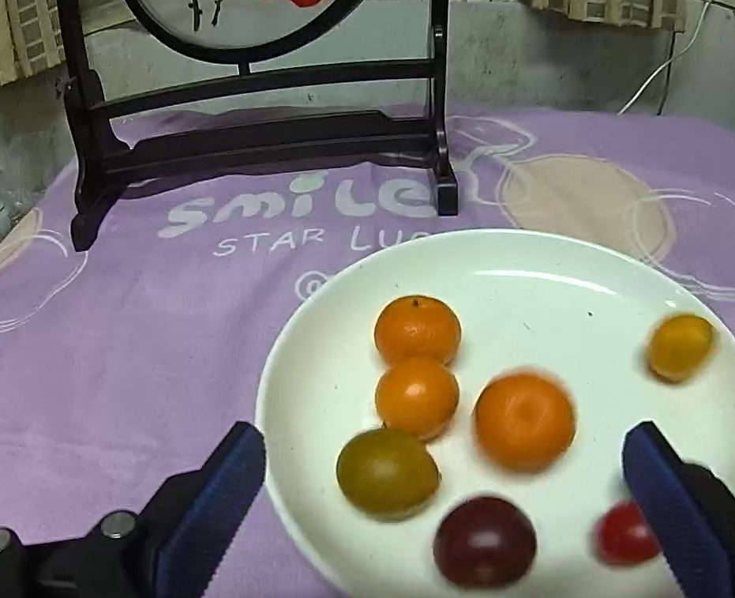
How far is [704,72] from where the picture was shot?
2.943ft

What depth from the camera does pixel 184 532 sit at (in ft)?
0.251

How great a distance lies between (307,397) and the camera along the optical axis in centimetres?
23.9

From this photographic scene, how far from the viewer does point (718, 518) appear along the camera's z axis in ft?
0.209

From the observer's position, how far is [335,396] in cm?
24.8

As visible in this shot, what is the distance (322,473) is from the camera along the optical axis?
21.0cm

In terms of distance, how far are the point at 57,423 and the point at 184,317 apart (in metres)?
0.112

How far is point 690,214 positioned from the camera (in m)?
0.353

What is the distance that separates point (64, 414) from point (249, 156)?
0.282m

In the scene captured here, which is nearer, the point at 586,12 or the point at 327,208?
the point at 327,208

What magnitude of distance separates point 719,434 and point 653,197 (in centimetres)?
25.5

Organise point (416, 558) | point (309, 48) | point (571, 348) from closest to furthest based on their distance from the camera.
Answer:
point (416, 558), point (571, 348), point (309, 48)

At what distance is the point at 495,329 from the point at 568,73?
0.932 metres

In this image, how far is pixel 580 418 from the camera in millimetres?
227

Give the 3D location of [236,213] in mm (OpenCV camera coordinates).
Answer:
(-114, -72, 403)

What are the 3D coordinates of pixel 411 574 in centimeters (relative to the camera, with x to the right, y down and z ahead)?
(1.4, 11.1, 17.2)

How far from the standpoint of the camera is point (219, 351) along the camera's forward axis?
0.284m

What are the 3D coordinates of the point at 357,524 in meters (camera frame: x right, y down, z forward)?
(-0.007, 0.095, 0.191)

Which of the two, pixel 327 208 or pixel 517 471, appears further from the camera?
pixel 327 208

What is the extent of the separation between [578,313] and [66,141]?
4.014 feet

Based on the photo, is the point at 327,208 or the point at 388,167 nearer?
the point at 327,208

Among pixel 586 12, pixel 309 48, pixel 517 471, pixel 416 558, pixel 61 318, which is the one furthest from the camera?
pixel 309 48

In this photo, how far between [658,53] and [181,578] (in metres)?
1.247
